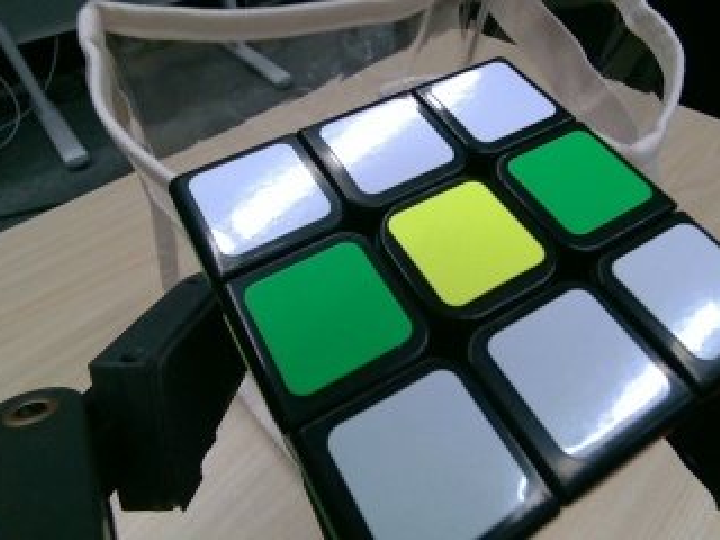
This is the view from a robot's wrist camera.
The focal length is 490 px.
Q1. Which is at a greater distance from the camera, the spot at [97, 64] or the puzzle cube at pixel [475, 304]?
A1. The spot at [97, 64]

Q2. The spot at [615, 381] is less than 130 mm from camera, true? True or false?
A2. True

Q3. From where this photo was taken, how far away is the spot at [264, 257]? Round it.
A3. ~7 cm

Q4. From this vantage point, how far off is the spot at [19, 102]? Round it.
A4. ~186 cm

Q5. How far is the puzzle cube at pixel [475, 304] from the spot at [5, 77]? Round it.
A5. ~239 cm

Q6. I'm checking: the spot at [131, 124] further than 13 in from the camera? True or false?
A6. False

